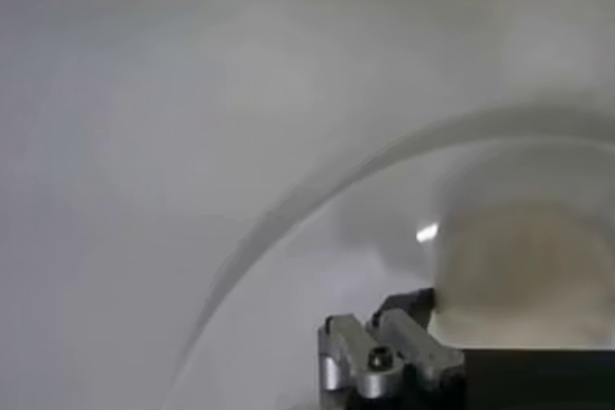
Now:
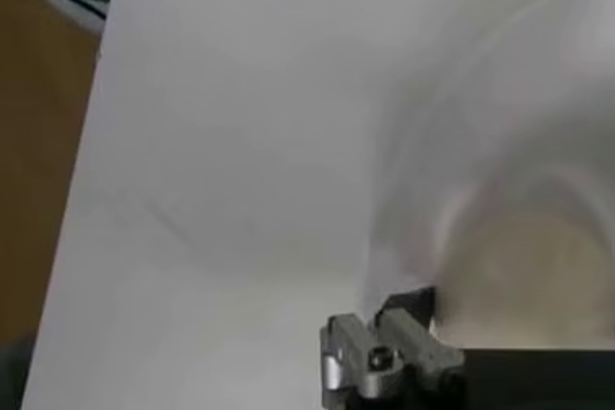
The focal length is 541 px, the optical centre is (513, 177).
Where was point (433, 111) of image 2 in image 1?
[190, 369]
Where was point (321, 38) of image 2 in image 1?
[81, 300]
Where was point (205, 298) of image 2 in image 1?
out of view
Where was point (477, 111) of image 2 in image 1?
[241, 355]
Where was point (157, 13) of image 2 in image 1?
out of view
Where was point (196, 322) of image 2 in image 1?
out of view
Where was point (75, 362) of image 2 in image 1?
out of view
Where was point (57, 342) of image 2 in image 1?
out of view
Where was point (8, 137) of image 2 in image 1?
out of view
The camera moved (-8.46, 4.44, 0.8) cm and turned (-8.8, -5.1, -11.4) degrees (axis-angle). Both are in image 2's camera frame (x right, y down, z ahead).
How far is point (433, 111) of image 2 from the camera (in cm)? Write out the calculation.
Match in image 1: (190, 369)
Lens distortion: small
Corrected for the turn = (190, 369) rotated by (8.8, 5.1, 11.4) degrees = (240, 217)
Shift in x = 240 - 433 = -193 px
Pixels from centre = 240 - 513 = -273 px
Depth = (focal length · move right - pixels from centre · move ahead) / shift = (541 · (-8.46) - (-273) · 0.8) / (-193) = (-4576.86 - (-218.4)) / (-193) = -4358.46 / (-193) = 22.6 cm
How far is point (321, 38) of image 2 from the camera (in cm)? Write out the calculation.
Match in image 1: (81, 300)
Lens distortion: small
Corrected for the turn = (81, 300) rotated by (8.8, 5.1, 11.4) degrees = (152, 134)
Shift in x = 152 - 321 = -169 px
Pixels from centre = 152 - 513 = -361 px
Depth = (focal length · move right - pixels from centre · move ahead) / shift = (541 · (-8.46) - (-361) · 0.8) / (-169) = (-4576.86 - (-288.8)) / (-169) = -4288.06 / (-169) = 25.4 cm
